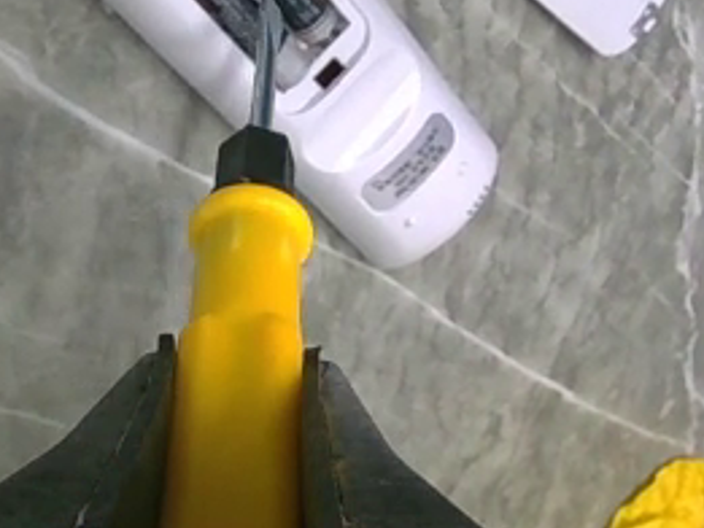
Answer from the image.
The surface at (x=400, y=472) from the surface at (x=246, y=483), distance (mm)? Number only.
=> 25
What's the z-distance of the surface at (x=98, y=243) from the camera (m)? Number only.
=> 0.252
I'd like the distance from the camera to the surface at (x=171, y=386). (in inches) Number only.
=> 5.4
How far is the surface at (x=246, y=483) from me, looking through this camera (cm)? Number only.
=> 12.2
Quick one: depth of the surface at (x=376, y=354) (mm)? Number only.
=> 318
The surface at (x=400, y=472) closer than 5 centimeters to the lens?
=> Nope.
